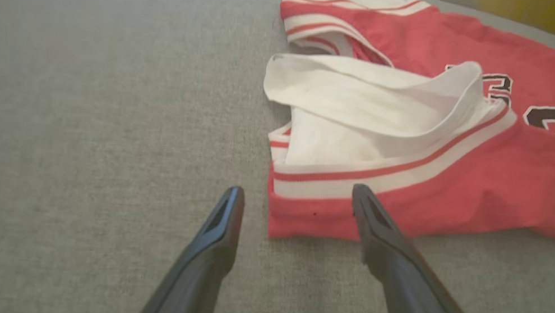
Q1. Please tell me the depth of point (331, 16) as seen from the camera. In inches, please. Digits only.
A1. 8.3

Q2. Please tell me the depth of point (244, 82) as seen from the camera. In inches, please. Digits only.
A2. 7.4

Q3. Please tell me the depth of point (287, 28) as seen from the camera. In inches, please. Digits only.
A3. 8.5

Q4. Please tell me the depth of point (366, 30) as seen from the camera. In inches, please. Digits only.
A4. 9.0

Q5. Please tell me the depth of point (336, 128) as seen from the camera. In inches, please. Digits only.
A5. 5.7

